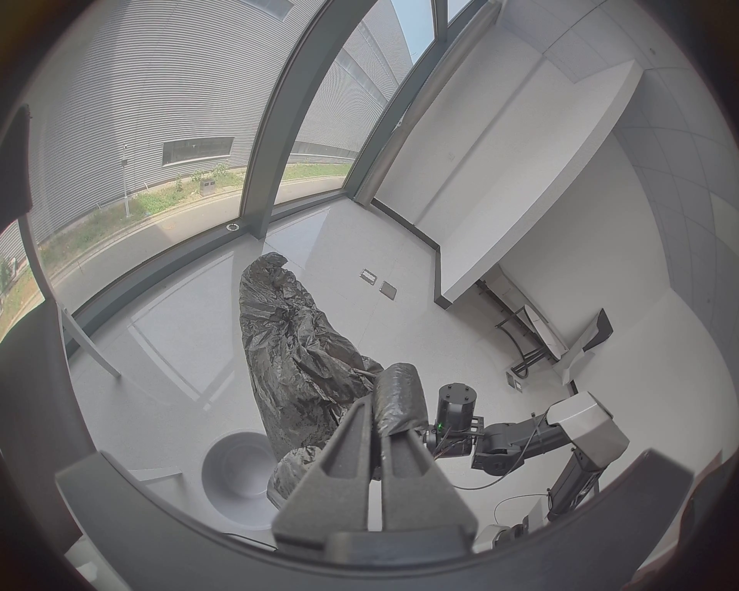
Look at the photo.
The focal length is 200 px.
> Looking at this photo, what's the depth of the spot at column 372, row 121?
about 155.6 cm
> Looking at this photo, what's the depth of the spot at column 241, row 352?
about 64.8 cm
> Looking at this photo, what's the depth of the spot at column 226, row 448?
about 29.2 cm
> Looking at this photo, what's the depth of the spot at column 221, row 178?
about 70.4 cm
